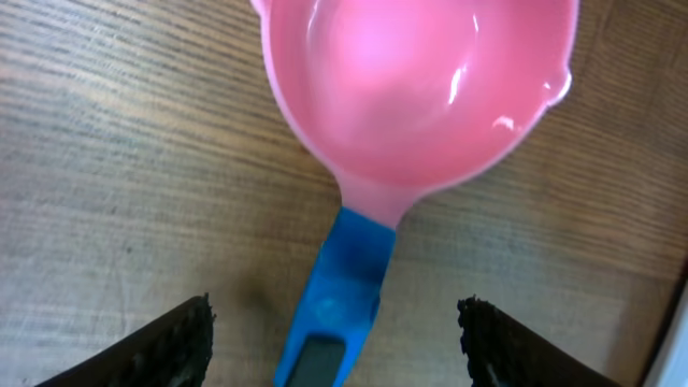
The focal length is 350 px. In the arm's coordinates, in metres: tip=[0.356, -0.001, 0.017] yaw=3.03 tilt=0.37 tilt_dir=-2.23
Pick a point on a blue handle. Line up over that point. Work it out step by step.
Blue handle: pixel (335, 315)
Where the gripper would land: (336, 306)
Offset right in the image ≈ -0.001 m
Offset up in the image ≈ -0.003 m
Image right, in the arm's axes = (cos(yaw), sin(yaw)) = (cos(3.03), sin(3.03)) = (-0.994, 0.111)
Image up, in the arm's axes = (-sin(yaw), cos(yaw)) = (-0.111, -0.994)
Move = offset right · image right + offset up · image up = -0.001 · (-0.994, 0.111) + (-0.003) · (-0.111, -0.994) = (0.001, 0.003) m
New position = tip + move = (0.356, -0.001) + (0.001, 0.003) = (0.357, 0.002) m
Length of the move = √(0.001² + 0.003²) = 0.003 m
Lined up before moving (within 0.02 m)? 0.003 < 0.02, so yes
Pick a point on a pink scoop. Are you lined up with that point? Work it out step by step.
Pink scoop: pixel (416, 82)
Where the gripper would land: (336, 306)
Offset right in the image ≈ 0.029 m
Offset up in the image ≈ 0.068 m
Image right, in the arm's axes = (cos(yaw), sin(yaw)) = (cos(3.03), sin(3.03)) = (-0.994, 0.111)
Image up, in the arm's axes = (-sin(yaw), cos(yaw)) = (-0.111, -0.994)
Move = offset right · image right + offset up · image up = 0.029 · (-0.994, 0.111) + 0.068 · (-0.111, -0.994) = (-0.036, -0.064) m
New position = tip + move = (0.356, -0.001) + (-0.036, -0.064) = (0.320, -0.065) m
Length of the move = √((-0.036)² + (-0.064)²) = 0.073 m
Lined up (within 0.02 m)? 0.073 ≥ 0.02, so no
